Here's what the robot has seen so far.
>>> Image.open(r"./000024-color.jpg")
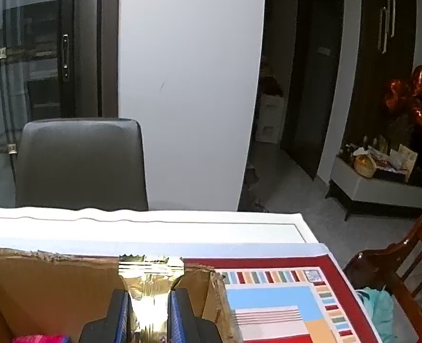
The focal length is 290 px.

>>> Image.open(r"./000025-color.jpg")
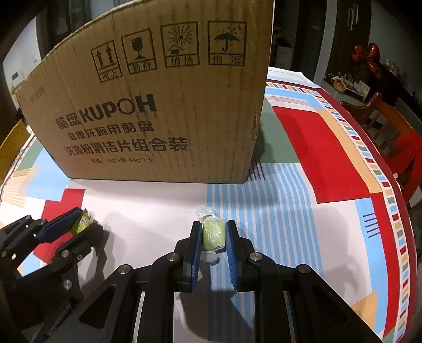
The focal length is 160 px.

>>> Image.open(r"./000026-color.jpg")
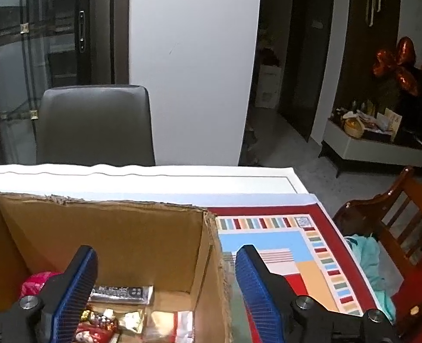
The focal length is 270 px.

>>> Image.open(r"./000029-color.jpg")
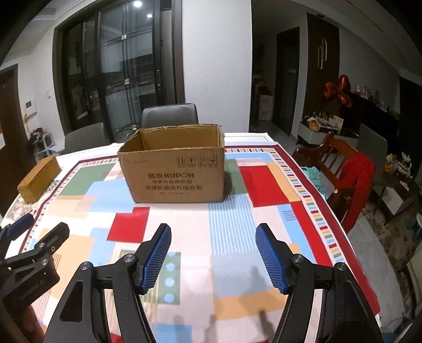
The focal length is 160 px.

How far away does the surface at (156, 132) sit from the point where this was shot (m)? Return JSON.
{"answer_m": 0.420}
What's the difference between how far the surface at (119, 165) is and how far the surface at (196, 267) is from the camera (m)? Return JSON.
{"answer_m": 0.297}
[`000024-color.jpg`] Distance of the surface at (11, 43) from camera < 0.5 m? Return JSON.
{"answer": false}
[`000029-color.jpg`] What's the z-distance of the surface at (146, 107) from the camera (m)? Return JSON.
{"answer_m": 1.409}
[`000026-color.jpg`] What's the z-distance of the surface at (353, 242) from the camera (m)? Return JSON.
{"answer_m": 0.639}
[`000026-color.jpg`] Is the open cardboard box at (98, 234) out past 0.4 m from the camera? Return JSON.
{"answer": false}
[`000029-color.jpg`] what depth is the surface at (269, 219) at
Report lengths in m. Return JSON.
{"answer_m": 0.349}
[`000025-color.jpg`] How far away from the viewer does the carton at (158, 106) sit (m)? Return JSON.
{"answer_m": 0.083}
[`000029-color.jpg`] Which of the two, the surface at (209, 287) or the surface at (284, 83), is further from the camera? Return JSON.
{"answer": "surface at (284, 83)"}
